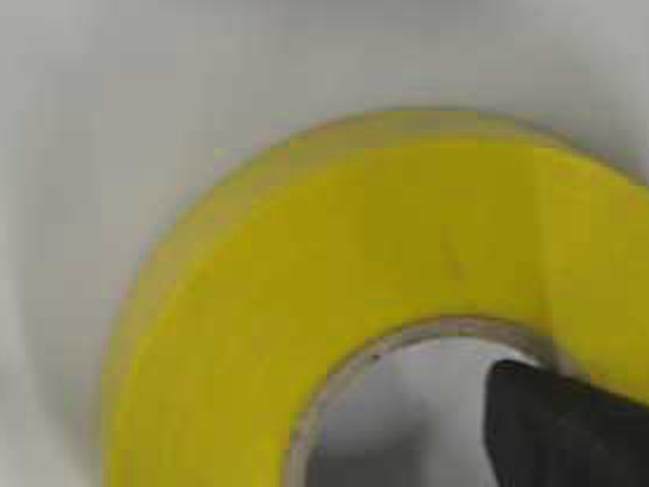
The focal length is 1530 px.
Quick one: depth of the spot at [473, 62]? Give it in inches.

6.7 in

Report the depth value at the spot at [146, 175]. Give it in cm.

16.9 cm

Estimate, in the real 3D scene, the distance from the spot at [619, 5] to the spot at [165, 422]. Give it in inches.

2.7 in

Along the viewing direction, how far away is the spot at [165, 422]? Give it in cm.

15.7 cm

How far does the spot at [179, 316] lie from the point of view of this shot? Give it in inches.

6.1 in

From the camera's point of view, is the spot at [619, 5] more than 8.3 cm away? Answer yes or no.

yes

